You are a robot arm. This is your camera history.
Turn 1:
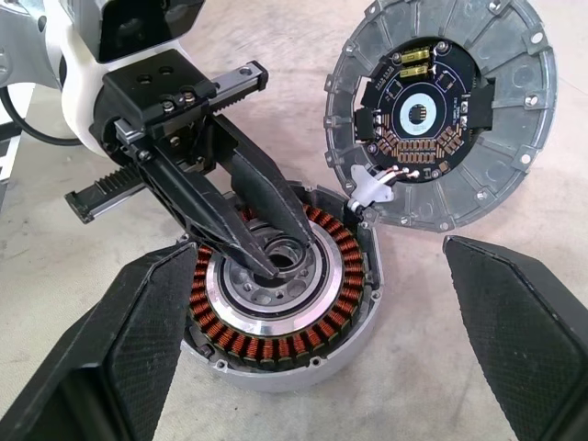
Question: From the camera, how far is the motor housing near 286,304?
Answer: About 0.148 meters.

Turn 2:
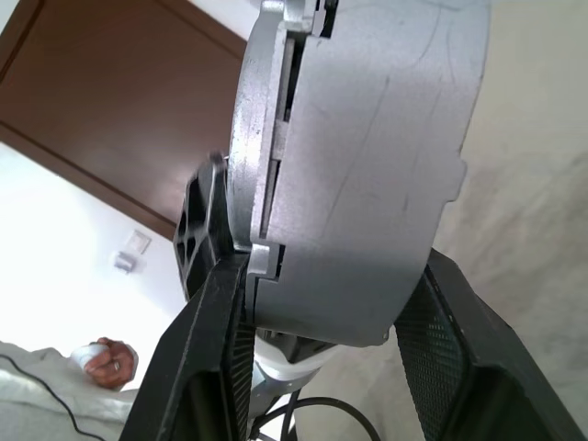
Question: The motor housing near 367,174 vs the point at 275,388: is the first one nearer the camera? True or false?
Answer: True.

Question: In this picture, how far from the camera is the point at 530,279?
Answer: About 0.227 meters.

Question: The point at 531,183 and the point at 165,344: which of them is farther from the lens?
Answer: The point at 531,183.

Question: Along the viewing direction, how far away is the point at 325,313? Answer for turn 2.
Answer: About 0.073 meters.

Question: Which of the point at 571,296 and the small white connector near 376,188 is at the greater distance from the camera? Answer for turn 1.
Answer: The small white connector near 376,188.

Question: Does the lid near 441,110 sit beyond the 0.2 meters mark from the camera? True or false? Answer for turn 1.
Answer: False.

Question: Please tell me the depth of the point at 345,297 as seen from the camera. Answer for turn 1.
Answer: About 0.145 meters.

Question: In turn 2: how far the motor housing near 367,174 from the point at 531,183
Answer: About 0.268 meters.

